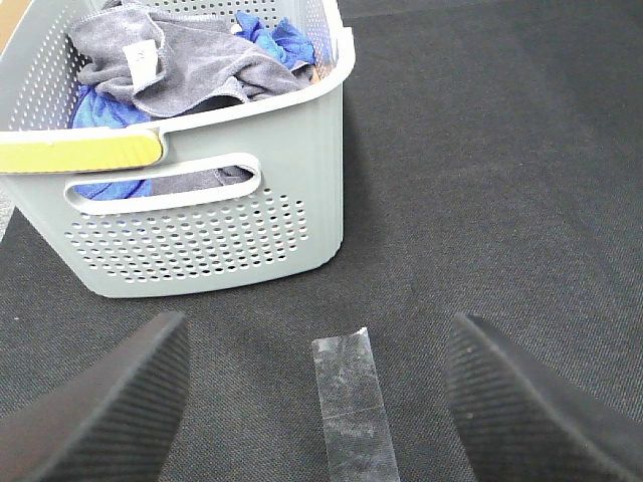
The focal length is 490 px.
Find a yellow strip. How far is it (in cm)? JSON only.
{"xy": [79, 154], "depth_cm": 26.5}
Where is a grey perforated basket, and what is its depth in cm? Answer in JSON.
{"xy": [201, 231], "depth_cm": 34.8}
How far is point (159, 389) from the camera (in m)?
0.099
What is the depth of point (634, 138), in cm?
51.0
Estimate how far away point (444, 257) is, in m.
0.430
